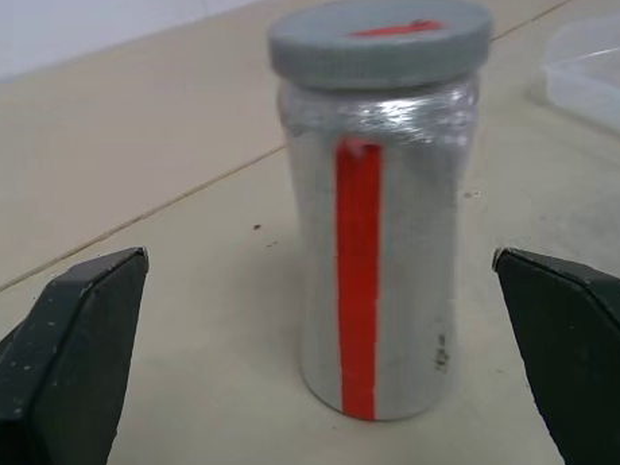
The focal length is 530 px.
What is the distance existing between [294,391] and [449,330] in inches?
1.88

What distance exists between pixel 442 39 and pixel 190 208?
17.4cm

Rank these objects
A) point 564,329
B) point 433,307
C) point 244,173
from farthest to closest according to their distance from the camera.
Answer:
point 244,173 → point 433,307 → point 564,329

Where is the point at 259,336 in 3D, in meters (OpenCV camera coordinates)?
(-0.017, 0.034, 0.173)

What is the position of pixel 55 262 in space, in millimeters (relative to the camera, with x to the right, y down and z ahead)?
(-112, 13, 227)

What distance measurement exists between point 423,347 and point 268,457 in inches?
1.94

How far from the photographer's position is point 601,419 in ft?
0.24

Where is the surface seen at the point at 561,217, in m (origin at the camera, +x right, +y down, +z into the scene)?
(0.100, -0.006, 0.218)

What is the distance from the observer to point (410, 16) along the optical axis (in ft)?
0.38

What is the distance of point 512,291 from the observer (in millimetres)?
100

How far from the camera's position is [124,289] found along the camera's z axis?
0.286 ft

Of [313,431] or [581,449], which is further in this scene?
[313,431]

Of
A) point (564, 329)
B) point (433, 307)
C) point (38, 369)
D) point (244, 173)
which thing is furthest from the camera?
point (244, 173)

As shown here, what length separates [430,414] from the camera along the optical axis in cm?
14.5

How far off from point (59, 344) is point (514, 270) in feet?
0.25

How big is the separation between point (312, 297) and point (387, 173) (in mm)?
43

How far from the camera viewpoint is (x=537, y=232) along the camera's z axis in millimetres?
212

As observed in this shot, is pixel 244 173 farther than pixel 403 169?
Yes

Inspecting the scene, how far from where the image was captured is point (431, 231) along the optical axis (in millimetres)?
123

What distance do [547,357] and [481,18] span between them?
0.07 m

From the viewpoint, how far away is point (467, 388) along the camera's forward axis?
15.1 centimetres

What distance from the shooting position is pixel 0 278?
0.22m
